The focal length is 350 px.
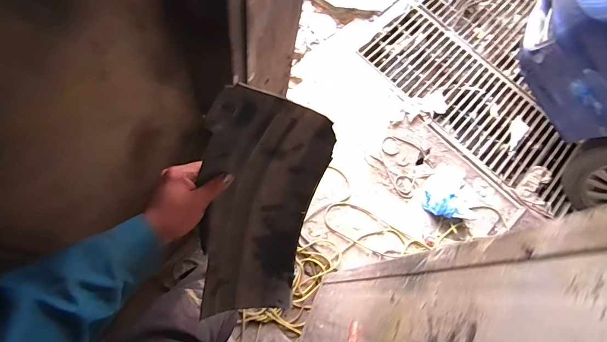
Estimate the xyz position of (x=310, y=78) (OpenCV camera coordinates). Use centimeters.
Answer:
(3.9, -48.7, 183.0)

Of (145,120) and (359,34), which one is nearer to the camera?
(145,120)

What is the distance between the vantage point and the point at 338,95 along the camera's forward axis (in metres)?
1.814

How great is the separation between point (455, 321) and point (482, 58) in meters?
1.983

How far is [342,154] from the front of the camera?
176.2 centimetres

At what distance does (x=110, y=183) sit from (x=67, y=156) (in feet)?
0.560

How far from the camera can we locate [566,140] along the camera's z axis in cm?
172.8

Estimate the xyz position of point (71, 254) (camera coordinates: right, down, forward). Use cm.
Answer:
(-27.6, 9.9, 41.3)

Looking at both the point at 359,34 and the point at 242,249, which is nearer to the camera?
the point at 242,249

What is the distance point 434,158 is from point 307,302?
97.2 cm

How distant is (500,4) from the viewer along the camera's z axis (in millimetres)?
2192

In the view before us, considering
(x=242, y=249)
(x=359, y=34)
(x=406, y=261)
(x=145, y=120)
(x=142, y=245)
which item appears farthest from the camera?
(x=359, y=34)

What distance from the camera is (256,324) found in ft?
4.557

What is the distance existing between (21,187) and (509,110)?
84.81 inches

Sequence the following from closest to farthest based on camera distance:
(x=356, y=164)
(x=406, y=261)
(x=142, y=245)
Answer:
(x=142, y=245) → (x=406, y=261) → (x=356, y=164)

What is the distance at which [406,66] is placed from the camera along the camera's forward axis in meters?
1.955

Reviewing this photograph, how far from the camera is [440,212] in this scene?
1641 mm

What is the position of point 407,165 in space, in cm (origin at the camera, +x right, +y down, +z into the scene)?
(53.8, -2.7, 178.8)

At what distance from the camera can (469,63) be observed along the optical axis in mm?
2005

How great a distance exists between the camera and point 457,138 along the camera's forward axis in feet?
6.097

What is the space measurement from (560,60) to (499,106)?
1.169 ft

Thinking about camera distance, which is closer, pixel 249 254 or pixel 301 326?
pixel 249 254

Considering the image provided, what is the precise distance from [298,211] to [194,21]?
576 mm
